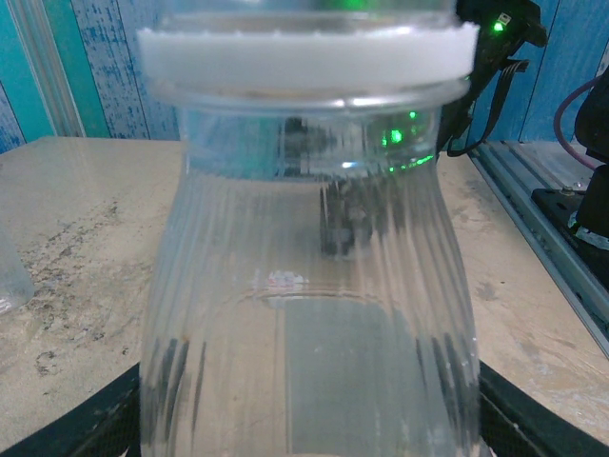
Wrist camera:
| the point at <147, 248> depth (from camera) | 341mm |
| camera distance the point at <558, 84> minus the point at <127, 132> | -139mm |
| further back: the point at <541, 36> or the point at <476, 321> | the point at <476, 321> |
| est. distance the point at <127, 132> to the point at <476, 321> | 674mm |
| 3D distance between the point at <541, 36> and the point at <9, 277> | 395mm |
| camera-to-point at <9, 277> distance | 273mm |
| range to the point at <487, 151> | 567mm |
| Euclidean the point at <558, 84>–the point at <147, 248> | 615mm |
